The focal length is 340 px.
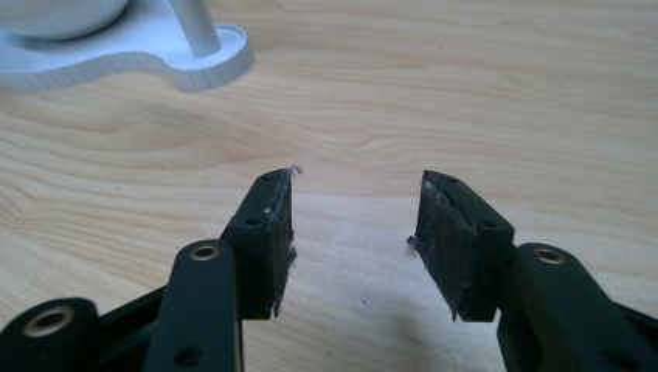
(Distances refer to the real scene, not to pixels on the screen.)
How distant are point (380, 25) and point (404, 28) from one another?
1.8cm

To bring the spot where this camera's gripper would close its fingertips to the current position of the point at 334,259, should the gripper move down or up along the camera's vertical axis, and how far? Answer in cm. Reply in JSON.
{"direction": "down", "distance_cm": 2.4}

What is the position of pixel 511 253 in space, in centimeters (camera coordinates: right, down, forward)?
(3.9, 1.5, 7.2)

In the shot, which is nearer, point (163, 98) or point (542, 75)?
point (542, 75)

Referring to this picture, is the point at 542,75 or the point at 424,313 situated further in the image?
the point at 542,75

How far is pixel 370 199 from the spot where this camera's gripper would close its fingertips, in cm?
4.7

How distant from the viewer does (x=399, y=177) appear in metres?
0.16

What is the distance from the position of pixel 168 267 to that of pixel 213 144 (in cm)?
7.4

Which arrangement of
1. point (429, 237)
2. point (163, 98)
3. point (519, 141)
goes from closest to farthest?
point (429, 237) → point (519, 141) → point (163, 98)

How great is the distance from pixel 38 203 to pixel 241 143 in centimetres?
11.1

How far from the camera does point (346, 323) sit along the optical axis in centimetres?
12.6

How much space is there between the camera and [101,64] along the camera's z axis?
0.800 ft

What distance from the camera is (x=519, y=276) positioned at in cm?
6.7

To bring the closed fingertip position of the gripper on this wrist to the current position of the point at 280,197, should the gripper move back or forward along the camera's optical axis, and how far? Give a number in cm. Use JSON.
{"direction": "back", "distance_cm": 2.3}

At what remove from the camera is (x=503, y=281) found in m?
0.07

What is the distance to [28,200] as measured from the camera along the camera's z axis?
0.592 ft

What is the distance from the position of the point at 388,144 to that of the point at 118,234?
14.1 cm

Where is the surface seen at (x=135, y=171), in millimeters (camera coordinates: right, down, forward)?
(-106, -8, 185)

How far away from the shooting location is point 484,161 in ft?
0.54

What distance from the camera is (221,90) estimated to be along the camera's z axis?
0.22 m

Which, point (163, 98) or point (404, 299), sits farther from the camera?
point (163, 98)

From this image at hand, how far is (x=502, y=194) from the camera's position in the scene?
15.2cm

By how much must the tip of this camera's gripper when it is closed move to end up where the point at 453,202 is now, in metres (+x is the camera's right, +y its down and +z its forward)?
(0.022, -0.002, -0.029)

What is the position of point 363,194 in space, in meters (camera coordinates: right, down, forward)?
(0.017, 0.004, 0.160)

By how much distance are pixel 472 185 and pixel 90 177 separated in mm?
201

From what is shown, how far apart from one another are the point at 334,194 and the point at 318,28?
158 mm

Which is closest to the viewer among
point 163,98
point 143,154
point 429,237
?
point 429,237
